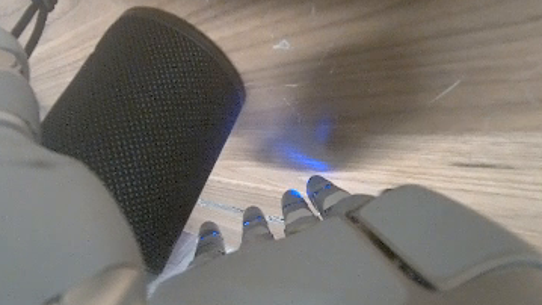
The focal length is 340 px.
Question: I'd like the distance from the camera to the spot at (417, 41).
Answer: 11.5 cm.

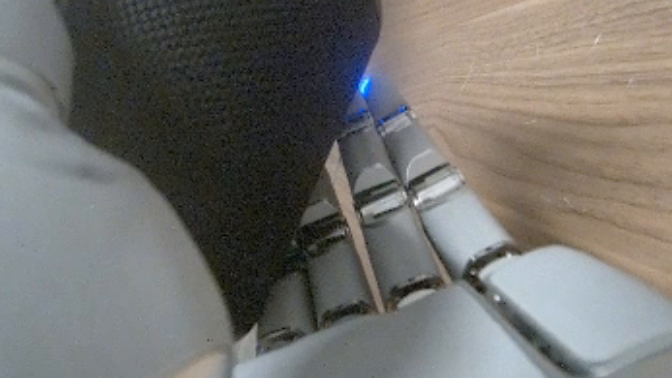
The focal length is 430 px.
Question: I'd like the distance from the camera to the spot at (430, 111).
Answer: 35.5 cm.

